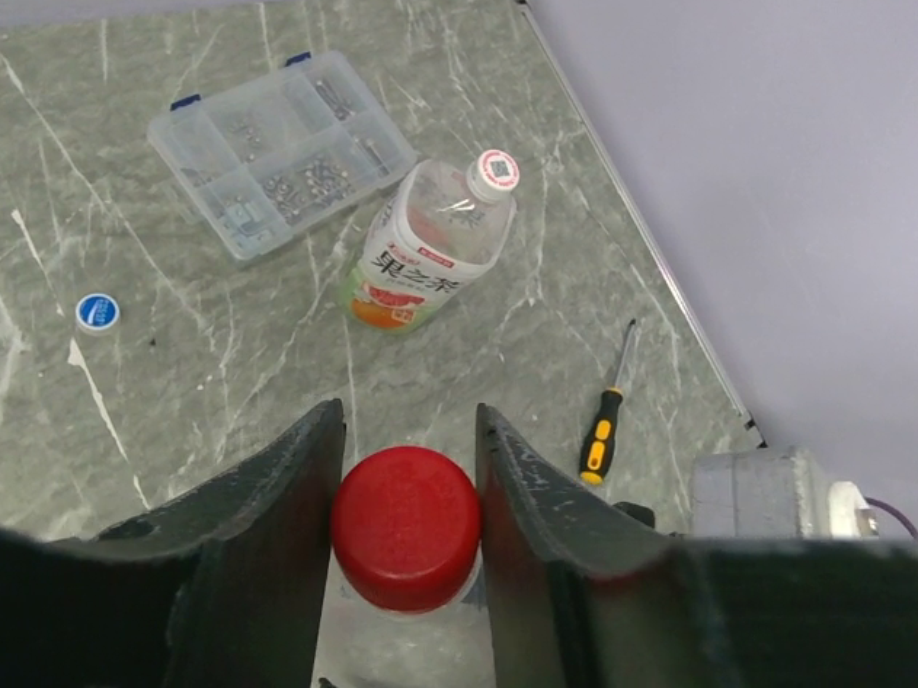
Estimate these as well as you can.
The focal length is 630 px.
Question: If they were matching objects, which would take up more pixels in this wrist-camera shot, the white cap at 493,170 or the red cap at 403,524?
[A] the red cap [B] the white cap
Answer: A

Question: If a depth image from this camera shows near things brighter, would the white cap at 493,170 appear darker than the red cap at 403,524?
[A] no [B] yes
Answer: B

Question: Measuring the white cap at 493,170's sideways offset from the gripper along the camera's right-to-left axis, is it negative or positive?
[A] positive [B] negative
Answer: B

